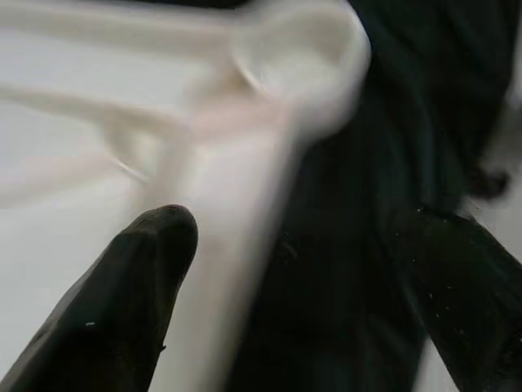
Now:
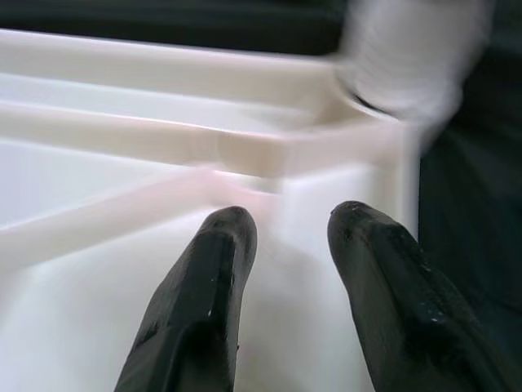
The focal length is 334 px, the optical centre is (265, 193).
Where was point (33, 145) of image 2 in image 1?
out of view
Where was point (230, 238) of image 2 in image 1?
on the gripper
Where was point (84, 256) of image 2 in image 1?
out of view
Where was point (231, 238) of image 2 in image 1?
on the gripper
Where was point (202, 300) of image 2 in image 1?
on the gripper
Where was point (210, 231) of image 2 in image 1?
on the gripper
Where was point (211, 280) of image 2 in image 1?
on the gripper
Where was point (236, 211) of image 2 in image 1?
on the gripper
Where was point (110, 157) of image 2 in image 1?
out of view
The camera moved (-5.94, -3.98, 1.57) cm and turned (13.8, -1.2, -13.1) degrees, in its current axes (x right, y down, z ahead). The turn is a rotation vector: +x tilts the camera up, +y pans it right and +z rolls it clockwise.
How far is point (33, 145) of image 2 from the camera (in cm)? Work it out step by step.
Same point in image 1: out of view, so can't triangulate
Depth ≈ 19.5 cm
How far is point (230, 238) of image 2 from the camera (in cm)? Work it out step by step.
Same point in image 1: it moves with the camera, so can't triangulate
Depth ≈ 7.4 cm
